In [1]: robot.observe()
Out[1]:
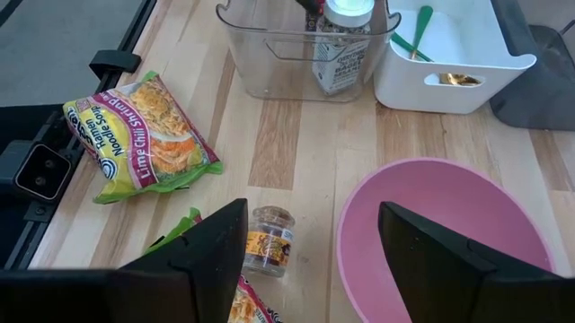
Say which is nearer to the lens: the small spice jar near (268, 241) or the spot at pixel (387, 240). It's the spot at pixel (387, 240).
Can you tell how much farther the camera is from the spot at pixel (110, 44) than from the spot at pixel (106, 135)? Looks like 49.5in.
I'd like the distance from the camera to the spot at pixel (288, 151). 12.6in or so.
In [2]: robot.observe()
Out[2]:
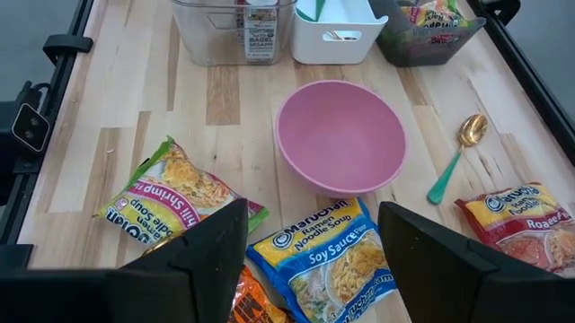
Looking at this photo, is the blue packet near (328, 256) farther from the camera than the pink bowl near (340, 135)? Nope.
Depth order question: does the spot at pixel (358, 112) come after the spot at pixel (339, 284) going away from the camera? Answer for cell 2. Yep.
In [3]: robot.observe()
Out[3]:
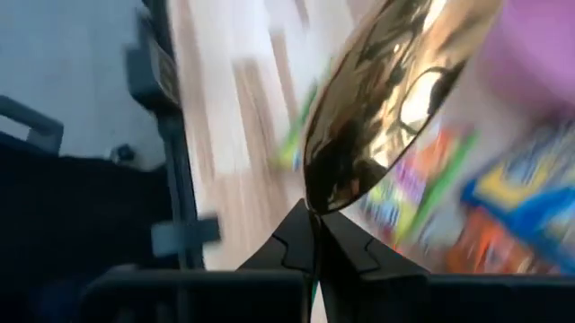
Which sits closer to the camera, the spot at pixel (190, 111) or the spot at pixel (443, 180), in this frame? The spot at pixel (443, 180) is in front.
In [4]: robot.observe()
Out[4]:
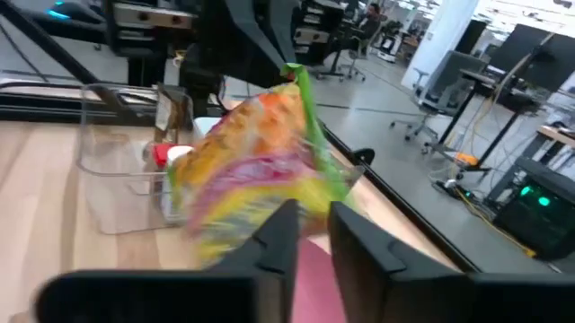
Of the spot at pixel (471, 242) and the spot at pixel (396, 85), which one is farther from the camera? The spot at pixel (396, 85) is the farther one.
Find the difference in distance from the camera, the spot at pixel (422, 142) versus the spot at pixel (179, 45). I'd say 137.3in.
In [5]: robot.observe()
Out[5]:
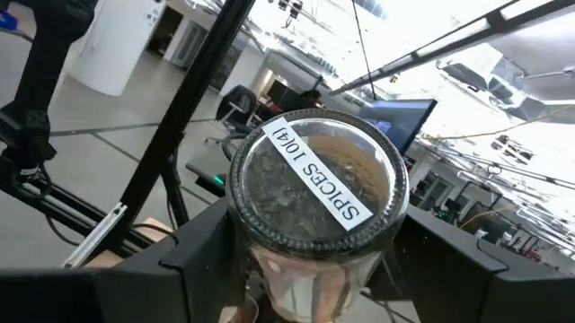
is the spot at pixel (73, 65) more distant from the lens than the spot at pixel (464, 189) Nope.
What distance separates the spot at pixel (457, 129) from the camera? Maybe 189.1in.
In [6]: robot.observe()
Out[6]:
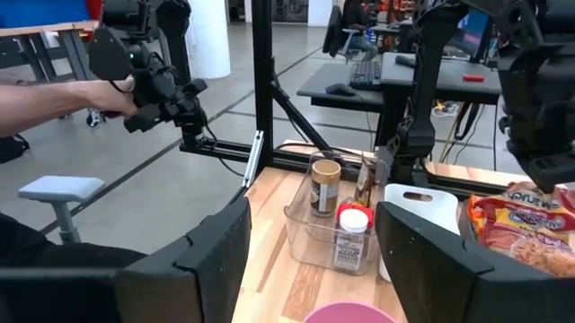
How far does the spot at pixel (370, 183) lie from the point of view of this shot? The depth is 24.7in.
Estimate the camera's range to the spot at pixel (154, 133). The camera is 121.0in from the spot at pixel (154, 133).
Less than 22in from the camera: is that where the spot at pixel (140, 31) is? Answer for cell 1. Yep.
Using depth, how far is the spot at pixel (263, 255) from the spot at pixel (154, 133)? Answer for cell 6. About 114.3in apart.
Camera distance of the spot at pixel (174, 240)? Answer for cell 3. Roughly 9.6in from the viewpoint.
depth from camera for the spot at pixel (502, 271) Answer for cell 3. Around 9.1in.
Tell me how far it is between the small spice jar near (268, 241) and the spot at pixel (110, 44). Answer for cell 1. It comes to 68.2in.
